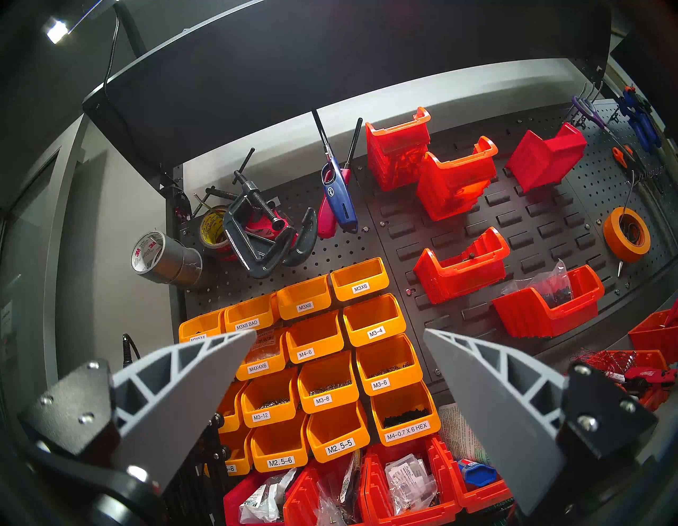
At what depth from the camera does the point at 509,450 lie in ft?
0.208

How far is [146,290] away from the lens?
72.2 cm

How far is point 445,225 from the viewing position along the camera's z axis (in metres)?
0.512

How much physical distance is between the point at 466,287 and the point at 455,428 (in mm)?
208

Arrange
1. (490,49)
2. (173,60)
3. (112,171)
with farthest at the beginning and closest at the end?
(112,171), (490,49), (173,60)

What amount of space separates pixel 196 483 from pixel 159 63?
761 millimetres

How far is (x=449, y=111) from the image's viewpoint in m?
0.730

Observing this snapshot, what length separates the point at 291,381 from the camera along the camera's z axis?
0.413m

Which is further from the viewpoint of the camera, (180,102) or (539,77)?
(539,77)

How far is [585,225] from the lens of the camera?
464 millimetres

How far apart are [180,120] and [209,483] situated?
0.732 meters

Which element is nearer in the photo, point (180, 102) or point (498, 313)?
point (498, 313)

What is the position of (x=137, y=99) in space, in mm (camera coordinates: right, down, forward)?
(-429, -351, 450)

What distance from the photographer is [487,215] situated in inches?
19.90

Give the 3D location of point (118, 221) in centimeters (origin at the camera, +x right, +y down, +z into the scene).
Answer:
(-80.1, -15.7, 82.7)

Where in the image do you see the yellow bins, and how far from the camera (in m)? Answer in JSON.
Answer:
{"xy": [329, 367], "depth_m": 0.458}

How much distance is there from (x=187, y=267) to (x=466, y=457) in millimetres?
564

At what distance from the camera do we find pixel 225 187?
78.6cm
